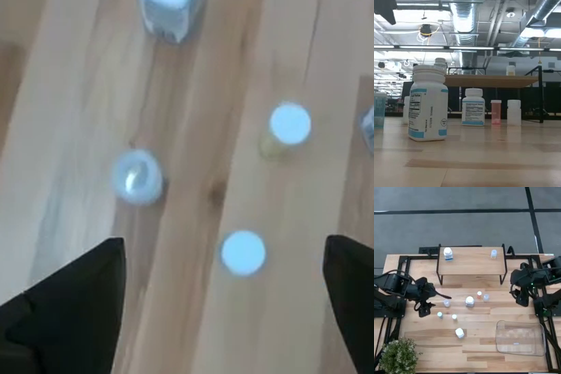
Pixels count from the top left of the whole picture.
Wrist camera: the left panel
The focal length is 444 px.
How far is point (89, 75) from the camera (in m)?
0.35
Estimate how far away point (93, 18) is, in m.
0.36
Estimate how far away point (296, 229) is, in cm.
33.4
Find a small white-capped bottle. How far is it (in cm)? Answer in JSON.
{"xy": [245, 254], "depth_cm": 26.9}
